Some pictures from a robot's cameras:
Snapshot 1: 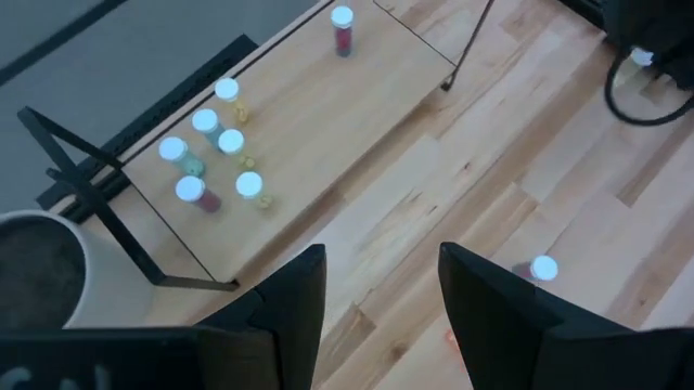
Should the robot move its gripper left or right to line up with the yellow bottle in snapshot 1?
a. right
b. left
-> b. left
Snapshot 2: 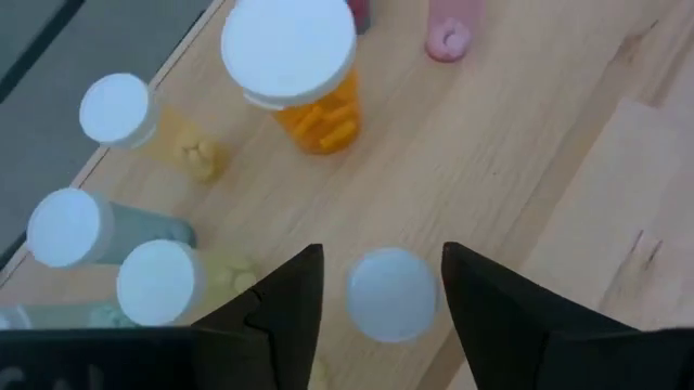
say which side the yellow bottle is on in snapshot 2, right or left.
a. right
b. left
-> b. left
